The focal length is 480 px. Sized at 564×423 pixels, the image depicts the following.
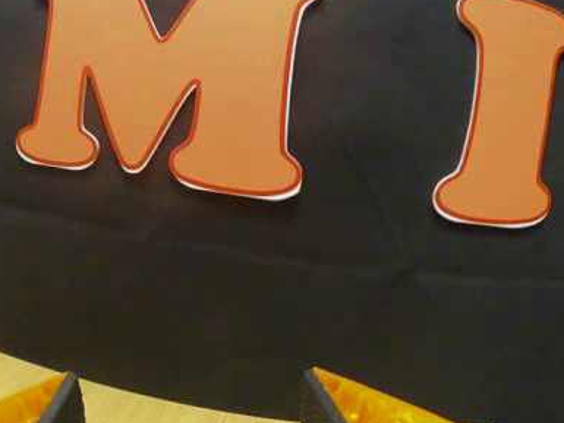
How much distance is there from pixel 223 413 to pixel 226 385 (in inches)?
2.56

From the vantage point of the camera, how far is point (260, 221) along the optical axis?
0.521 metres

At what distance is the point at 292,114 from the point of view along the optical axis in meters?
0.488

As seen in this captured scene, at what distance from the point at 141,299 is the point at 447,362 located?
1.330 ft

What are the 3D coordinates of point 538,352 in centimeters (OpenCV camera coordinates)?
(35.5, 21.7, 54.6)

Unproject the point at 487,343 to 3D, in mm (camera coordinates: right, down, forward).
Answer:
(270, 192, 548)

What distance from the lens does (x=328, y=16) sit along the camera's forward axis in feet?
1.526

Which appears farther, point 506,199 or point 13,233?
point 13,233

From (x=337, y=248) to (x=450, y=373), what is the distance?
0.860 ft

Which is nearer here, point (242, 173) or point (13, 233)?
point (242, 173)

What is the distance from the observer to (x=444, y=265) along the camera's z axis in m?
0.522

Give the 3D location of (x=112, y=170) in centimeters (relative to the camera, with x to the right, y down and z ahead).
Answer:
(-19.5, -5.3, 51.8)

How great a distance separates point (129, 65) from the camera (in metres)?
0.485

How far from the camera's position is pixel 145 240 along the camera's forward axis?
0.540 metres

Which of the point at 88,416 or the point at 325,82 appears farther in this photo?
the point at 88,416

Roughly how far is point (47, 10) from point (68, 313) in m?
0.462

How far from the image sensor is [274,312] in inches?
21.89

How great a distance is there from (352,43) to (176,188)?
0.265 metres

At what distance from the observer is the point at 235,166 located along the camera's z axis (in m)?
0.502

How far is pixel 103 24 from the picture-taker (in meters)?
0.477

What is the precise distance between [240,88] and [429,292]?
339 millimetres
